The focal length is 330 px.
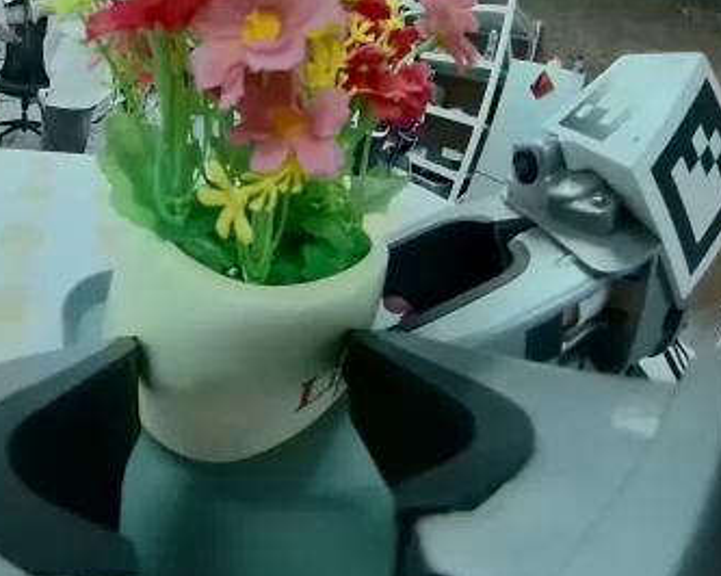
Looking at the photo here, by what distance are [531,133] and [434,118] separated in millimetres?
1251

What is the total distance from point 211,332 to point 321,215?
4.8cm

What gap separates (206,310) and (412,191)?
61.7 cm

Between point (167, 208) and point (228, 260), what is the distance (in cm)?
2.2

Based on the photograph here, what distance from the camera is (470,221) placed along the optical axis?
195 millimetres

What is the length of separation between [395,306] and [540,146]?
120 millimetres

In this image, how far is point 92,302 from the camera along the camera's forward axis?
13.5cm

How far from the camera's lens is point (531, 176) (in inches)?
6.51

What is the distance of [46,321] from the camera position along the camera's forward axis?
0.120 metres

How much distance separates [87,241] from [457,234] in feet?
0.804

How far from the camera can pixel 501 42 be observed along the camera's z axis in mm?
1944

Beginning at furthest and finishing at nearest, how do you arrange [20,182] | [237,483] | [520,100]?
[520,100] → [20,182] → [237,483]

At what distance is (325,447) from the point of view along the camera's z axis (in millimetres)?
149

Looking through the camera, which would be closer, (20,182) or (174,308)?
(174,308)

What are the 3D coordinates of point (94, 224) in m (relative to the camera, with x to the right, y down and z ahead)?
(-0.199, -0.037, 0.191)

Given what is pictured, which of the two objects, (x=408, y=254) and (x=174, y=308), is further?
(x=408, y=254)

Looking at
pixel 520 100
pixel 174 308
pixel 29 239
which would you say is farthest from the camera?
pixel 520 100

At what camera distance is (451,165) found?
2.590 metres

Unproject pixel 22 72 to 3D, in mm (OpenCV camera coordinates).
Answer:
(-2565, -1550, 1231)

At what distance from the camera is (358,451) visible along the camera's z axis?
154 millimetres

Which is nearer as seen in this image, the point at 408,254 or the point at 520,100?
the point at 408,254

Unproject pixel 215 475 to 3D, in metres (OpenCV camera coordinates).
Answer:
(-0.049, 0.076, 0.118)

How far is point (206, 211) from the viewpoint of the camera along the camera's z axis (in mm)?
78
